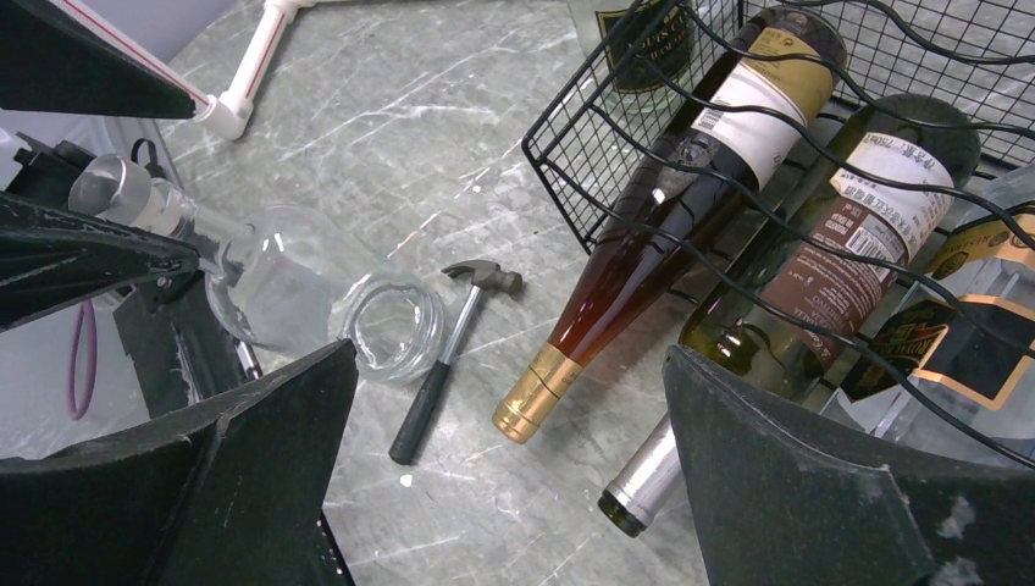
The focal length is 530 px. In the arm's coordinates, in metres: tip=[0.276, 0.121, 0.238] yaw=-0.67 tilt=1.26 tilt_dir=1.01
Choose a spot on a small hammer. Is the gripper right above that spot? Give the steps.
Small hammer: at (490, 280)
Where the gripper would land: (634, 438)
Offset right in the picture ≈ -0.101 m
Offset up in the picture ≈ 0.120 m
Picture right, in the arm's axes = (cos(yaw), sin(yaw)) = (cos(-0.67), sin(-0.67)) = (0.784, -0.621)
Picture up, in the arm's axes = (-sin(yaw), cos(yaw)) = (0.621, 0.784)
Move = offset right * picture right + offset up * picture up = -0.101 * (0.784, -0.621) + 0.120 * (0.621, 0.784) = (-0.005, 0.157) m
Goal = tip + move = (0.276, 0.121) + (-0.005, 0.157) = (0.271, 0.278) m
Length of the move = sqrt((-0.005)^2 + 0.157^2) = 0.157 m
Lined up (within 0.02 m)? 0.157 >= 0.02, so no
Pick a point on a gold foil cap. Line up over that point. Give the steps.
Gold foil cap: at (551, 372)
Where the gripper would land: (634, 438)
Offset right in the picture ≈ -0.041 m
Offset up in the picture ≈ 0.035 m
Picture right, in the arm's axes = (cos(yaw), sin(yaw)) = (cos(-0.67), sin(-0.67)) = (0.784, -0.621)
Picture up, in the arm's axes = (-sin(yaw), cos(yaw)) = (0.621, 0.784)
Move = offset right * picture right + offset up * picture up = -0.041 * (0.784, -0.621) + 0.035 * (0.621, 0.784) = (-0.010, 0.053) m
Goal = tip + move = (0.276, 0.121) + (-0.010, 0.053) = (0.266, 0.174) m
Length of the move = sqrt((-0.010)^2 + 0.053^2) = 0.054 m
Lined up before the move (within 0.02 m)? 0.054 >= 0.02, so no
